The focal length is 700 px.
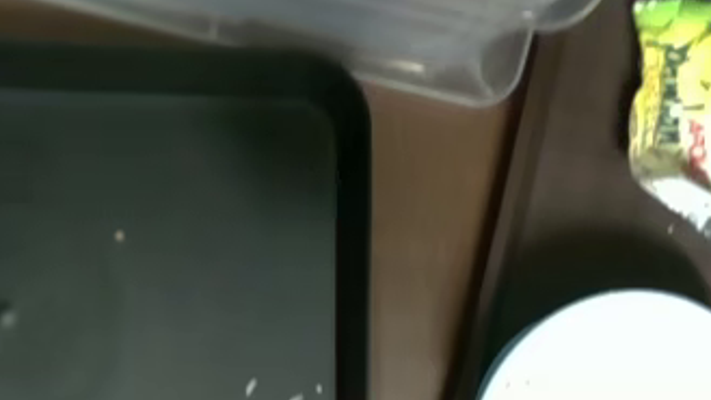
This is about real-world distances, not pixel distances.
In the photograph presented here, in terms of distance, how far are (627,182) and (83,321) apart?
223mm

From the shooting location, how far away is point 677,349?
0.831ft

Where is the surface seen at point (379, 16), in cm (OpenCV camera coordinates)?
(0.9, -6.2, 24.3)

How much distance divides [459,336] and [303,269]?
0.069 meters

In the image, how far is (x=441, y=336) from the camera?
281 millimetres

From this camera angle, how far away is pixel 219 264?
0.904 feet

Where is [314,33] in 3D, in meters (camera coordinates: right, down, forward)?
(-0.015, -0.063, 0.276)

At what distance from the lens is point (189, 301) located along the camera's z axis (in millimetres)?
274

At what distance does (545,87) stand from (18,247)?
0.213m

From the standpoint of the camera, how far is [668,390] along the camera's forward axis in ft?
0.868

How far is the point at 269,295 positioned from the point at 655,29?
0.618 ft

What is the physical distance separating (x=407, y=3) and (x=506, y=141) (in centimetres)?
10.4

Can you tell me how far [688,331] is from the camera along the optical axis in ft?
0.804

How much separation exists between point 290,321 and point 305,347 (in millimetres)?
12

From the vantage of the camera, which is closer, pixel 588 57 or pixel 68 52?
pixel 68 52

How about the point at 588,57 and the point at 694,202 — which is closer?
the point at 694,202

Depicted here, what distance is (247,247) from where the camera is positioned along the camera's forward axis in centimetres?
27.7

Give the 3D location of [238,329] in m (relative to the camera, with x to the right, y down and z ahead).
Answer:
(-0.045, 0.051, 0.274)

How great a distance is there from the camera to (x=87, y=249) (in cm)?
27.3

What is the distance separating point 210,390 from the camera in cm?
27.3
